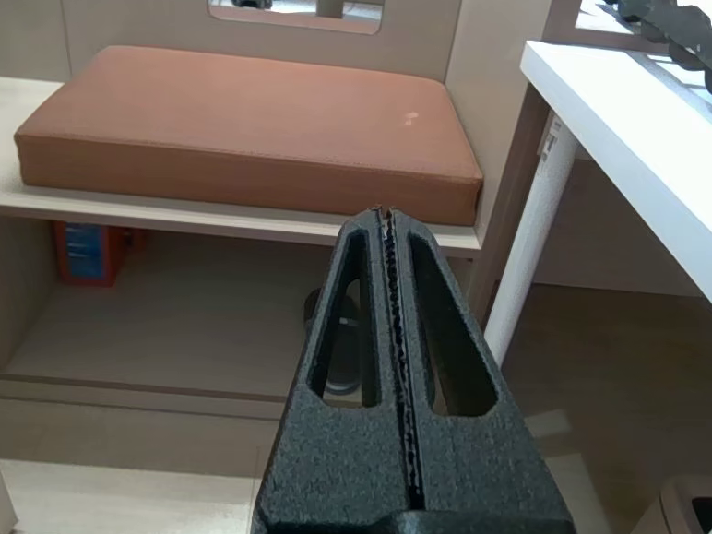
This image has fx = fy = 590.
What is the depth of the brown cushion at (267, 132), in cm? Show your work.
Real size: about 66.0 cm
Edges: (36, 111), (471, 152)
Apparent size = sqrt((471 - 36)^2 + (152 - 111)^2) = 437 px
Depth = focal length * real size / apparent size = 590 * 66.0 / 437 = 89.1 cm
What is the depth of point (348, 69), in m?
1.168
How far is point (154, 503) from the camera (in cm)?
94.3
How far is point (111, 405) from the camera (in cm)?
107.5
